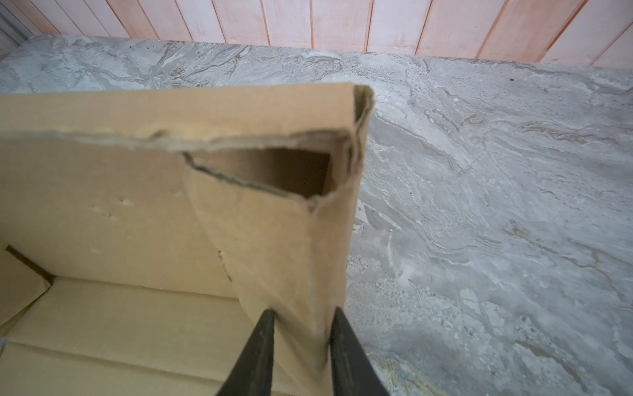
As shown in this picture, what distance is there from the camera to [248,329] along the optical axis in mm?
163

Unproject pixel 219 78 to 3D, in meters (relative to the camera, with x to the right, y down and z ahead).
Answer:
(-0.116, -0.153, 0.317)

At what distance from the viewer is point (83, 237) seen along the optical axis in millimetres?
150

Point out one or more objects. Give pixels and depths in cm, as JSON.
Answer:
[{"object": "box floor", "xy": [137, 326], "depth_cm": 17.2}]

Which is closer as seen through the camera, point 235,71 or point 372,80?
point 372,80

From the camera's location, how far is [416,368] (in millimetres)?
153

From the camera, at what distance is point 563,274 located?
0.167 m

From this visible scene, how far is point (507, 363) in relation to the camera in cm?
14.9

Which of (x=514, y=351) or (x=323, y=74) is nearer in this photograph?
(x=514, y=351)

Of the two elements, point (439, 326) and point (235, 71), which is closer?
point (439, 326)

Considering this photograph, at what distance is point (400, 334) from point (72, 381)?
24.0 cm

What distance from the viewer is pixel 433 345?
0.518 ft

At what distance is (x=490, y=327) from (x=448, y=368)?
41 millimetres

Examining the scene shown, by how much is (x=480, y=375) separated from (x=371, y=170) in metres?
0.163

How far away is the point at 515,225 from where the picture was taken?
0.186 m

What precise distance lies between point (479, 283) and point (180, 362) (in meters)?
0.228

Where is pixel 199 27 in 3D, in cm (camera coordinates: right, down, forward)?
(-16.1, -24.7, 35.4)

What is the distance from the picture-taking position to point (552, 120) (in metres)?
0.224
